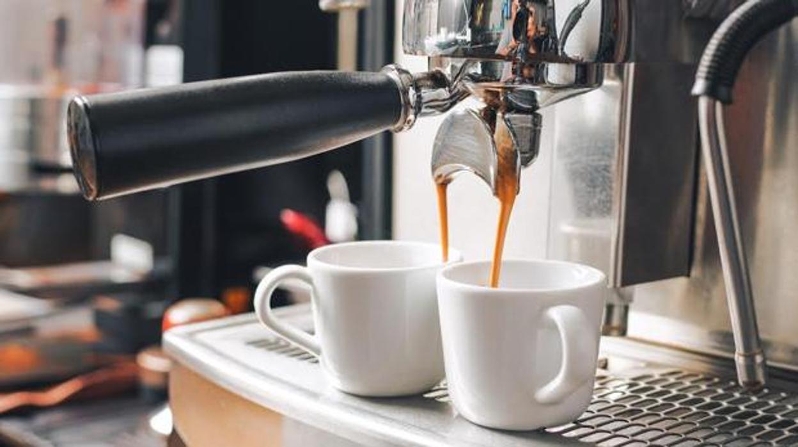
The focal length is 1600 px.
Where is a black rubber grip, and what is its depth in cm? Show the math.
Position in the image: (220, 126)
Edge pixels: (71, 150), (399, 97)
Size in pixels = sqrt((399 - 71)^2 + (150 - 97)^2) = 332 px
True size: about 12.3 cm
Distance from the camera = focal length * true size / size in pixels = 1600 * 12.3 / 332 = 59.3 cm
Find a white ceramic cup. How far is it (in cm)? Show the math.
Position in the image: (367, 314)
Edge pixels: (277, 268), (441, 353)
Size in pixels = sqrt((441 - 277)^2 + (353 - 268)^2) = 185 px
True size: about 7.6 cm
Distance from the camera = focal length * true size / size in pixels = 1600 * 7.6 / 185 = 65.7 cm
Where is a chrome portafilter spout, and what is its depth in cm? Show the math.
Position in the image: (481, 145)
Edge pixels: (433, 156), (539, 129)
Size in pixels = sqrt((539 - 433)^2 + (156 - 129)^2) = 109 px
True size: about 4.5 cm
Distance from the camera = focal length * true size / size in pixels = 1600 * 4.5 / 109 = 66.1 cm
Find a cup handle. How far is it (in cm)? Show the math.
Position in the image: (571, 353)
Edge pixels: (561, 399), (578, 308)
Size in pixels = sqrt((578 - 561)^2 + (399 - 308)^2) = 93 px
True size: about 3.5 cm
Distance from the camera = focal length * true size / size in pixels = 1600 * 3.5 / 93 = 60.2 cm
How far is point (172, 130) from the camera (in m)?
0.580
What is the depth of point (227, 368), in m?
0.698
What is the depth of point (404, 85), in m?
0.639
